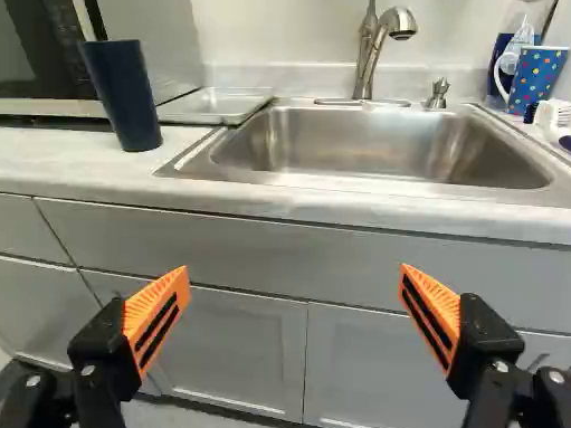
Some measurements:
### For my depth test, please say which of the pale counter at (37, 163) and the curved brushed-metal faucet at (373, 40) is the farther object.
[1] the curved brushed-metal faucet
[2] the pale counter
1

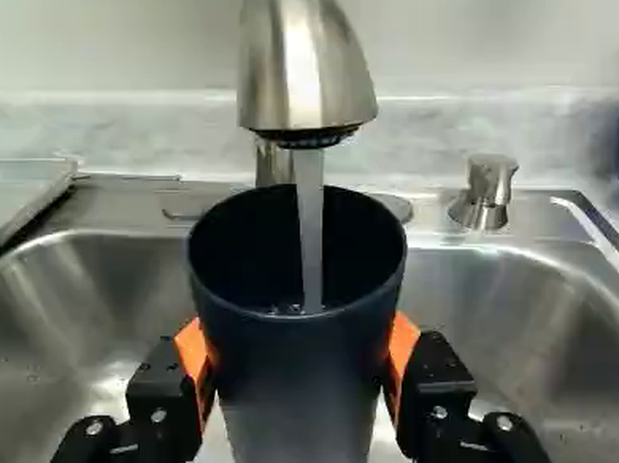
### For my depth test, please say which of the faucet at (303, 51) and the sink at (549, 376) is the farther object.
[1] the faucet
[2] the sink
2

